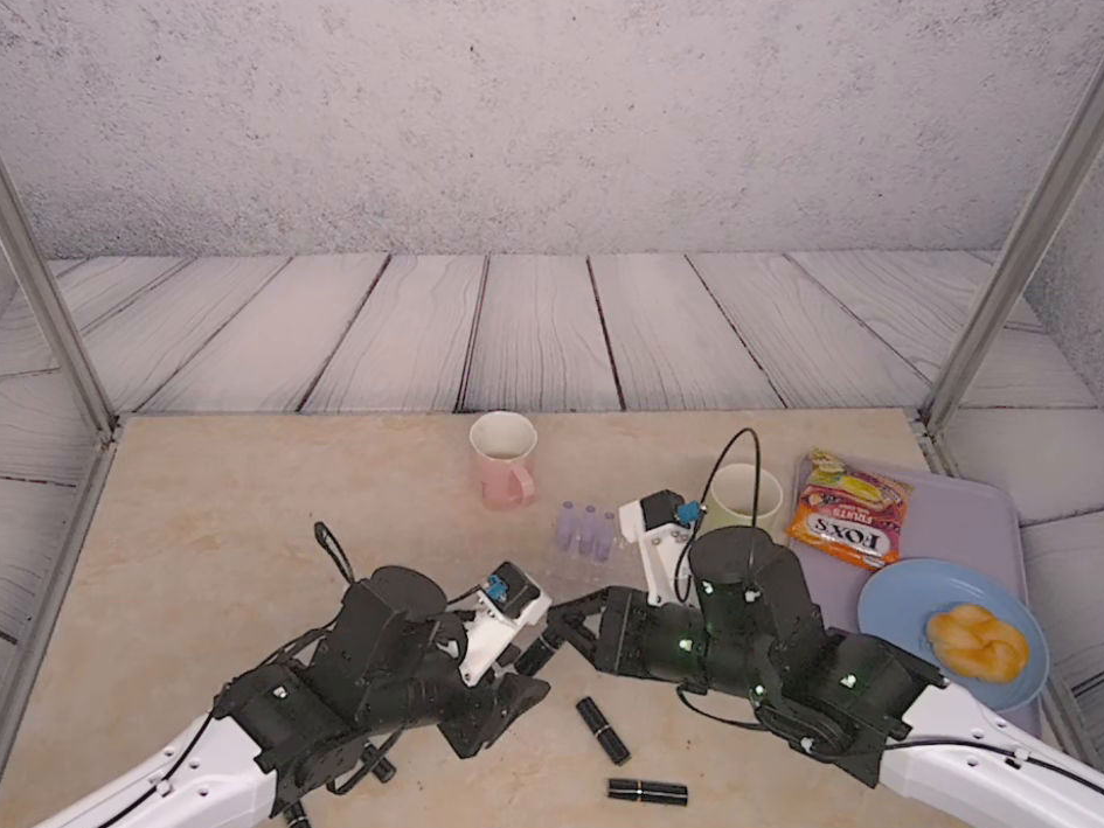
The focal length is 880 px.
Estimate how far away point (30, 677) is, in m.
0.99
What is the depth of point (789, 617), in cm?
56.5
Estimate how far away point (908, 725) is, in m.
0.52
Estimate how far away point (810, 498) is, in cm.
110.6
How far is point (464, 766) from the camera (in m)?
0.91
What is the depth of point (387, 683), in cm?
60.0
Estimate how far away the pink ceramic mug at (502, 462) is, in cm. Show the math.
Endpoints: (502, 410), (502, 513)
True span ~ 12.7 cm
Span in pixels = 513 - 410 = 103 px
Depth = focal length * true span / span in pixels = 880 * 12.7 / 103 = 108.5 cm
